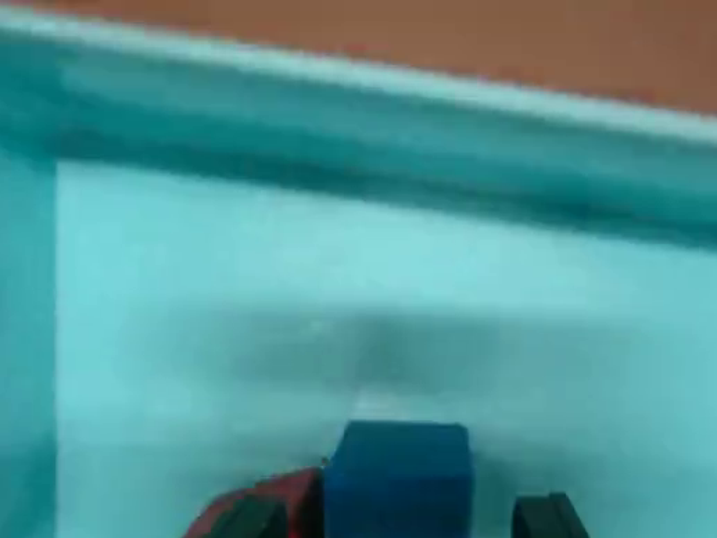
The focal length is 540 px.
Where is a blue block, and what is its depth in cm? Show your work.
Pixel: (397, 477)
Edges: (324, 510), (470, 516)
Apparent span = √((470 − 324)² + (516 − 510)²) = 146 px
Physical span ≈ 4.7 cm
Distance = focal length × physical span / apparent span = 540 × 4.7 / 146 = 17.4 cm
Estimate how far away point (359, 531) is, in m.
0.175
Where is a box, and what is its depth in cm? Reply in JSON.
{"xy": [258, 248], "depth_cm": 20.6}
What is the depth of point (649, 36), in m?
0.196
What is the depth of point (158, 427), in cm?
21.9
